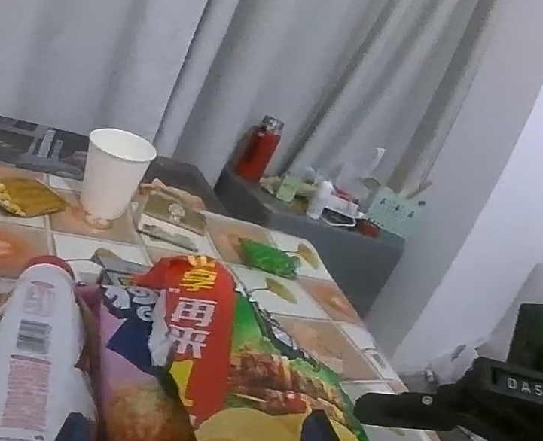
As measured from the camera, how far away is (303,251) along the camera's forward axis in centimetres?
65.8

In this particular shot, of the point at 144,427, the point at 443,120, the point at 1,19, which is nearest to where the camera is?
the point at 144,427

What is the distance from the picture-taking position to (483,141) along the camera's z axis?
4.676ft

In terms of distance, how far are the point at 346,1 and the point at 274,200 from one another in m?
0.667

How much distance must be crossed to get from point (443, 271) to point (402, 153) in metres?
0.492

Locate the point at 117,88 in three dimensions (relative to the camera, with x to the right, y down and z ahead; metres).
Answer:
(-0.369, -0.341, 1.081)

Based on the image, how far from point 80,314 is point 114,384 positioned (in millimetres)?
60

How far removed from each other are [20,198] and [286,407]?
361 millimetres

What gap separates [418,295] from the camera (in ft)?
4.972

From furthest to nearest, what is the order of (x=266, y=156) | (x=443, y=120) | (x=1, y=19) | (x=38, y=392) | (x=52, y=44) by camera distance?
1. (x=443, y=120)
2. (x=266, y=156)
3. (x=52, y=44)
4. (x=1, y=19)
5. (x=38, y=392)

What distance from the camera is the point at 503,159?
1.355 metres

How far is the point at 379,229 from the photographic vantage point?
1.390 meters

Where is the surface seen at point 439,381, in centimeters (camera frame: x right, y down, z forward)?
(66.5, 58.4, 162.9)

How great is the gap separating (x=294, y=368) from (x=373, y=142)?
1470mm

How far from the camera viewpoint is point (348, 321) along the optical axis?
0.532 meters

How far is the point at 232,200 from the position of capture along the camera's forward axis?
1267 mm

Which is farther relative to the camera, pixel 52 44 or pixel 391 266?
pixel 391 266

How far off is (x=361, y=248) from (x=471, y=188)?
455 millimetres

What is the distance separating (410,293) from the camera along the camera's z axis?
1536 millimetres

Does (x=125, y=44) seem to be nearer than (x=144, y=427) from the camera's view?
No

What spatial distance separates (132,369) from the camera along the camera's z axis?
19.6cm

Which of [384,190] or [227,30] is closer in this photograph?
[227,30]

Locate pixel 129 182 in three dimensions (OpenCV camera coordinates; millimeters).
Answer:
(-149, -43, 475)
